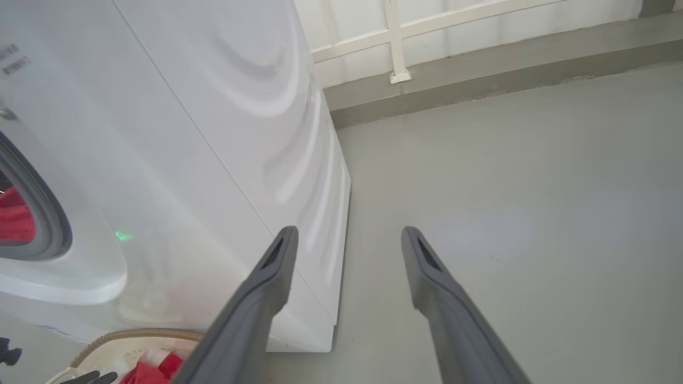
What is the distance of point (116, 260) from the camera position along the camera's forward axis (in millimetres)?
294

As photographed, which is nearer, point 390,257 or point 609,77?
point 390,257

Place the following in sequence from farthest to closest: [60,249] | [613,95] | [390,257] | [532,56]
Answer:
[532,56], [613,95], [390,257], [60,249]

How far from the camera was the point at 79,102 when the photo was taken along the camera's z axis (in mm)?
138

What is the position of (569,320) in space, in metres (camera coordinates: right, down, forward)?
(0.342, 0.160, 0.376)

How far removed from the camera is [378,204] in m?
0.660

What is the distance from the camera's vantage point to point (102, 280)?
33.6 cm

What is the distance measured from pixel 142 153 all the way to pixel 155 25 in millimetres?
87

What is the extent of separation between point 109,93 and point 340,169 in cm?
52.6

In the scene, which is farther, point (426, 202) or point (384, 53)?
point (384, 53)

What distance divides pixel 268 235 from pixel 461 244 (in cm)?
40.2

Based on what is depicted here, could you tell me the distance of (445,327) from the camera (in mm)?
68

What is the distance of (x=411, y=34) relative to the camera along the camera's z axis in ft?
2.956

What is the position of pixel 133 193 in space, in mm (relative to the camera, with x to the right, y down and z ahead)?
(-149, -15, 186)

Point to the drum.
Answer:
(13, 218)

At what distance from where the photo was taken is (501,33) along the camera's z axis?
3.145 feet

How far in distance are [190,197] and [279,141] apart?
162 millimetres

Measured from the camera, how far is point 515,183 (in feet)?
1.925
